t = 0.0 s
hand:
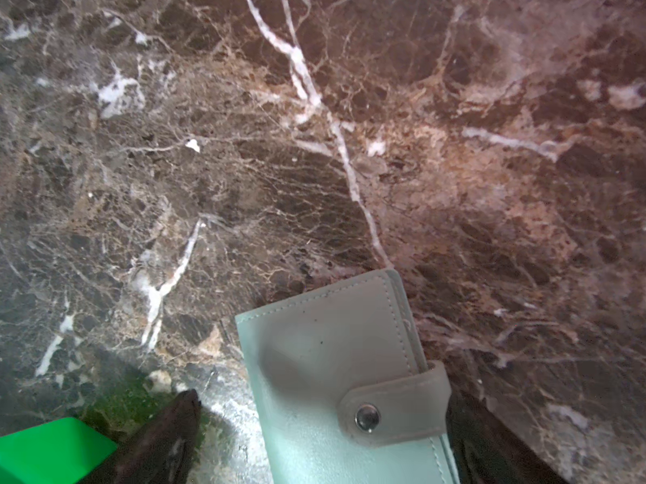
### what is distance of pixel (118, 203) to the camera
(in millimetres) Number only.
158

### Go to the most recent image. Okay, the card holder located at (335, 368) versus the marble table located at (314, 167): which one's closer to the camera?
card holder

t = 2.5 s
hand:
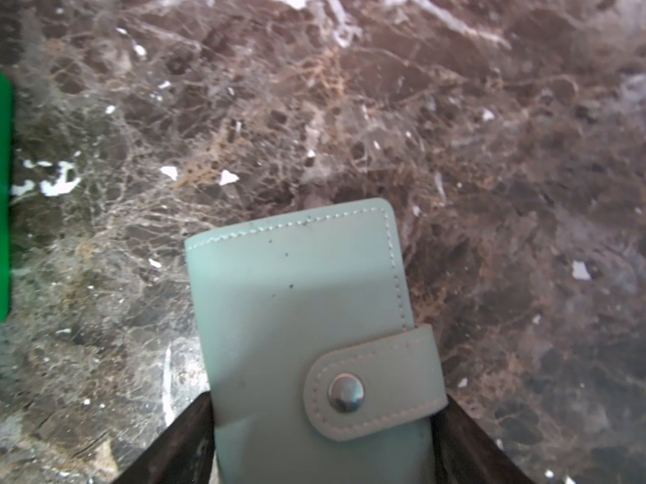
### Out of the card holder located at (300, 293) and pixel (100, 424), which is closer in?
card holder located at (300, 293)

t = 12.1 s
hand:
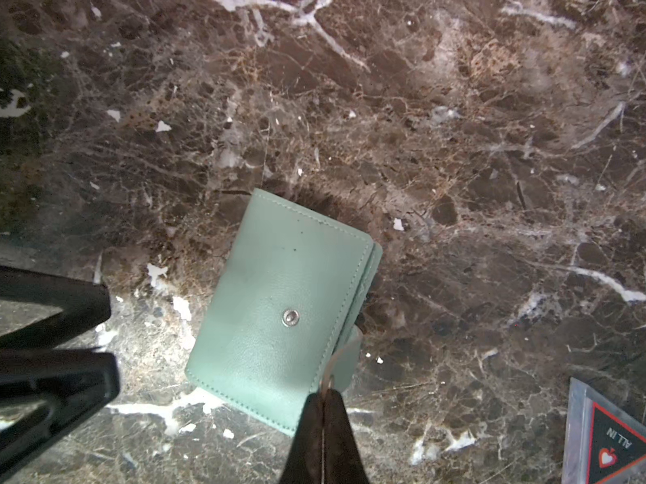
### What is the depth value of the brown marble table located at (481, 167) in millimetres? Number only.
171

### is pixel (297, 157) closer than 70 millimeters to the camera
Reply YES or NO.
NO.

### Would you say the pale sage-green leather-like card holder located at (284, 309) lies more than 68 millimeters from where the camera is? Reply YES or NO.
YES.

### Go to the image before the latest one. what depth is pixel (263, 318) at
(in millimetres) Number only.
87

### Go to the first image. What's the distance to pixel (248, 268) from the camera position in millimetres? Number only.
142

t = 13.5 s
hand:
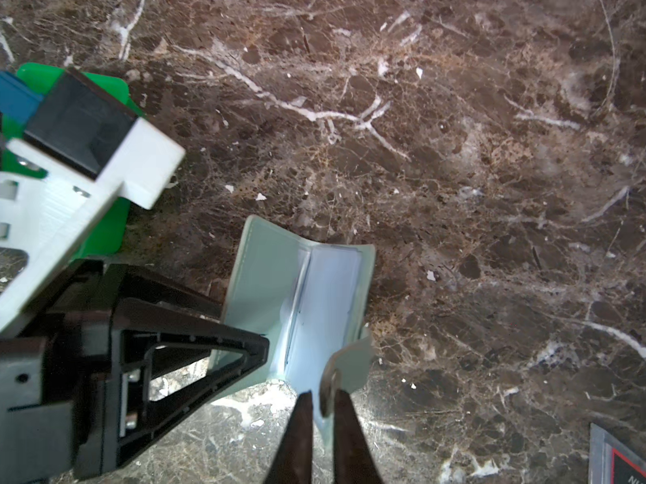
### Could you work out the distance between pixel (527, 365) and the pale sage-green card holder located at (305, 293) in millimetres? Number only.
171

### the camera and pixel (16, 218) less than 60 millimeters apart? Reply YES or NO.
NO.

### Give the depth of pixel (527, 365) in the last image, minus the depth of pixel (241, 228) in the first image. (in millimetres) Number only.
55

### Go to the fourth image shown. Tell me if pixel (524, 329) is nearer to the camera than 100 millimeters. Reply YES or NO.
NO.

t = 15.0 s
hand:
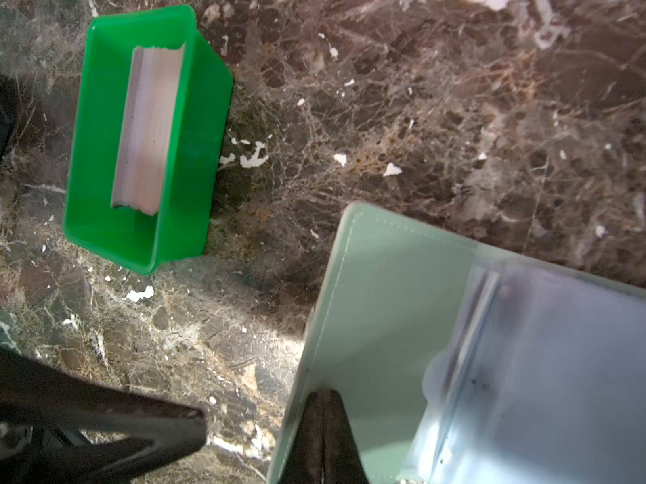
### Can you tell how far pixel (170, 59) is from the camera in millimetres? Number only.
148

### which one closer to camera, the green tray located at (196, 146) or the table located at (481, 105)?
table

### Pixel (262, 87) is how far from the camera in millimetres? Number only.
168

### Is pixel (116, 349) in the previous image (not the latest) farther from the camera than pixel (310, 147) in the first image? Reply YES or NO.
NO.

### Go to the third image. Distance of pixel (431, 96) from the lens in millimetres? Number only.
169

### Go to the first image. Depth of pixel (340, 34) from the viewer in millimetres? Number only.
147

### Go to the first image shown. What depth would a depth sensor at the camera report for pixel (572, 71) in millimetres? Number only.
127

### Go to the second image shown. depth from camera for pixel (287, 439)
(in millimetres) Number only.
82

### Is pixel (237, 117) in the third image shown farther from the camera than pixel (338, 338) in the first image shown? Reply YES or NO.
YES.

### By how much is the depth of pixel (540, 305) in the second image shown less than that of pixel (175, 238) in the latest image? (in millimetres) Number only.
44

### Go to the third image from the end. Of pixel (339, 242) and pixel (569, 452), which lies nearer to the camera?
pixel (339, 242)

